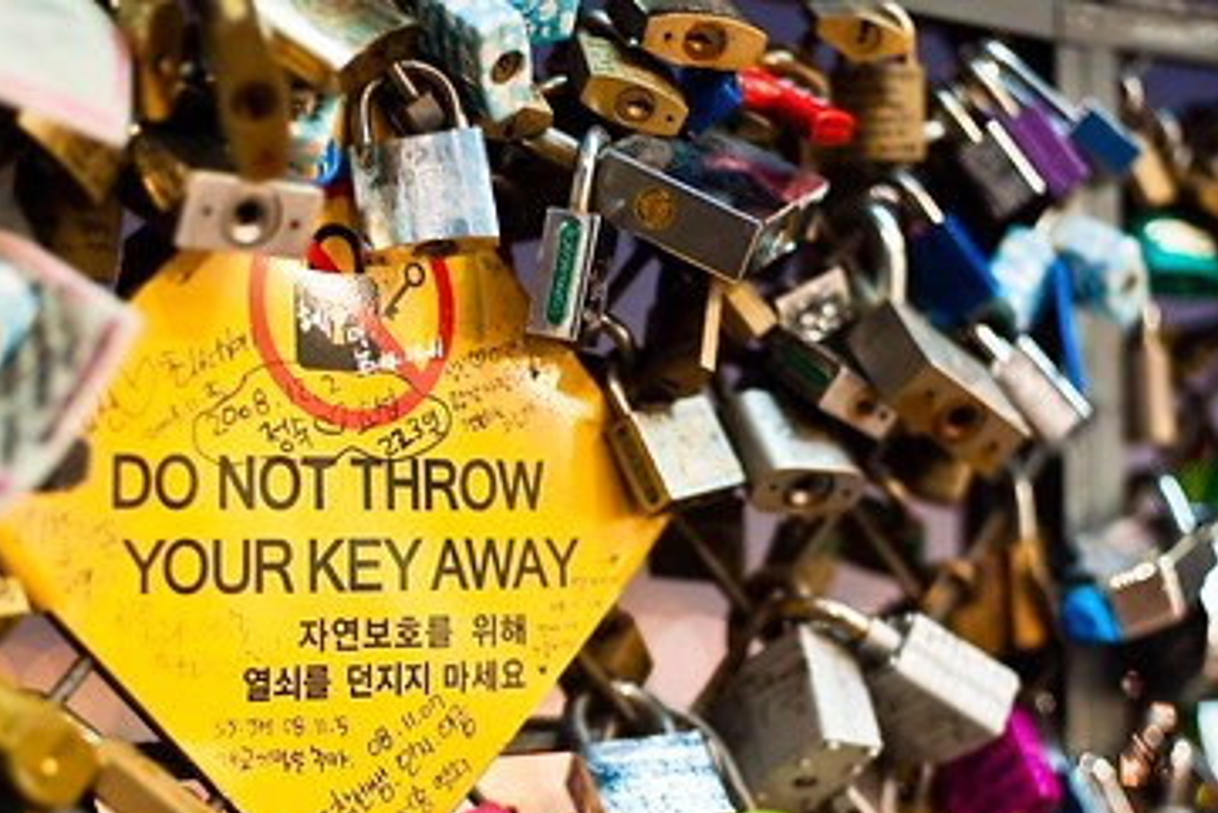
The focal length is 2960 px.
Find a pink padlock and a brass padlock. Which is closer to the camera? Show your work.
Pink padlock: pixel (997, 791), depth ≈ 79.7 cm
Brass padlock: pixel (423, 177), depth ≈ 68.6 cm
Compare the depths: 68.6 < 79.7
Closer to the camera: brass padlock
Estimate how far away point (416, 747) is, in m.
0.70
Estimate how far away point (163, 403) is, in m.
0.68
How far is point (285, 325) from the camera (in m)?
0.69
